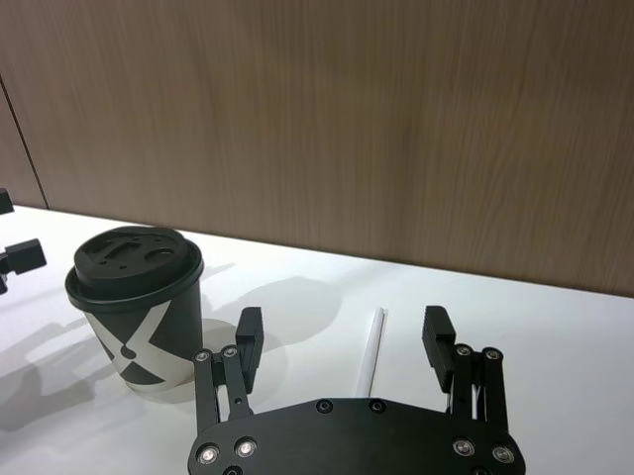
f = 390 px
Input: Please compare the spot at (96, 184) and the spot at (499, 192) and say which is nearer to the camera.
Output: spot at (499, 192)
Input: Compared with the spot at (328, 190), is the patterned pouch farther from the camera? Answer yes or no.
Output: not in frame
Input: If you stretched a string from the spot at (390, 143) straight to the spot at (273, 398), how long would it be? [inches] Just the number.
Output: 10.0
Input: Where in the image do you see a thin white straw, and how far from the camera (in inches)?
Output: (371, 351), 12.8 inches
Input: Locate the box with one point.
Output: can't see any box
